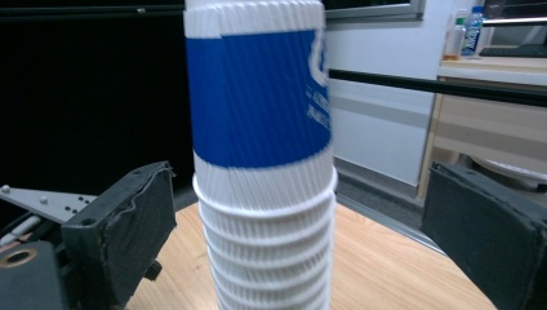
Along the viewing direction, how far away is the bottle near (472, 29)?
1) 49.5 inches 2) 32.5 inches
1) 49.5 inches
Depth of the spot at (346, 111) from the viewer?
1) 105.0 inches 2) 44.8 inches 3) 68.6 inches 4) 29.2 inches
3) 68.6 inches
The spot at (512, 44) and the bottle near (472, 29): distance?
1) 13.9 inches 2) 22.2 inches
2) 22.2 inches
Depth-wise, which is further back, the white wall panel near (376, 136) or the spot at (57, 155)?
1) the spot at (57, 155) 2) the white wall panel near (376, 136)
2) the white wall panel near (376, 136)
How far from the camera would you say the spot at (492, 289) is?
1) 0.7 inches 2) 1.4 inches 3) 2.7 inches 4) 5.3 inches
3) 2.7 inches
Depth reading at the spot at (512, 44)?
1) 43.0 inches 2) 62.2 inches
2) 62.2 inches
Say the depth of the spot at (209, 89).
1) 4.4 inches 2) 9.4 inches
1) 4.4 inches
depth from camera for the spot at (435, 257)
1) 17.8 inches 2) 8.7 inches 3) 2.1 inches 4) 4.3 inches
1) 17.8 inches
